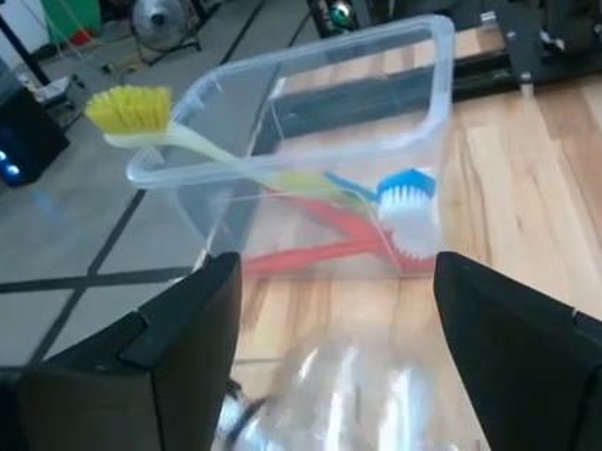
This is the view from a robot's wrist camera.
**If the yellow-green brush near (129,110) started tipping sideways toward the red brush near (365,245), which side of the yellow-green brush near (129,110), right or left as the camera sees it, would need a brace?**
right

**If you extend the line from the yellow-green brush near (129,110) through the red brush near (365,245) beyond the red brush near (365,245), does it keep heading right or left horizontally?**
right

**Once the picture is rotated 180 degrees, which would have the smaller top-origin y pixel value, the yellow-green brush near (129,110) or the red brush near (365,245)?**
the red brush

